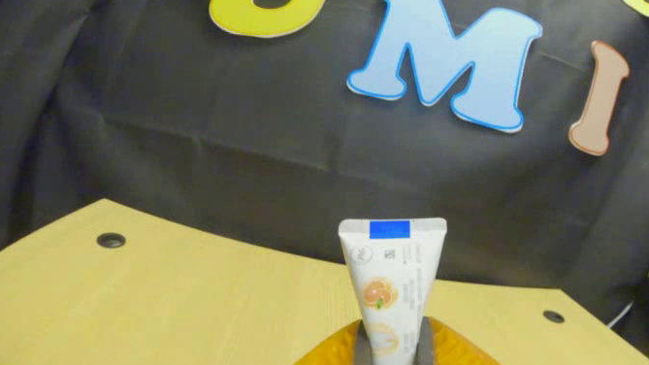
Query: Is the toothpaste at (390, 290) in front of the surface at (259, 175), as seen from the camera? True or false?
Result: True
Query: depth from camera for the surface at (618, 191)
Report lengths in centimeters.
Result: 48.1
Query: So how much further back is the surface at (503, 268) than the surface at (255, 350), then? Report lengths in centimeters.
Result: 28.1
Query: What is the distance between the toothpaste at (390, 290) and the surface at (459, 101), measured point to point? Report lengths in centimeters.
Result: 58.9
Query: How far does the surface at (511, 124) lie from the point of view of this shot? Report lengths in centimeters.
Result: 56.9
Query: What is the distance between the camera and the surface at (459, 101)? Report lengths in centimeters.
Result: 57.9
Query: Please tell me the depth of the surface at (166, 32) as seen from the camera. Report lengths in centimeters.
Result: 62.4
